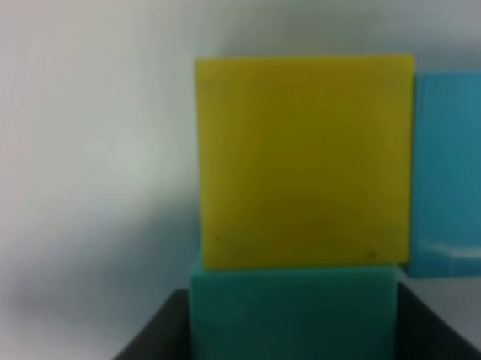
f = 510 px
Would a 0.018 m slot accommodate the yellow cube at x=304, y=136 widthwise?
No.
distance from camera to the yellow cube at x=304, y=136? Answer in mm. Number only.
101
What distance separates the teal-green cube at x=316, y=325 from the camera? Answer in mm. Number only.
110
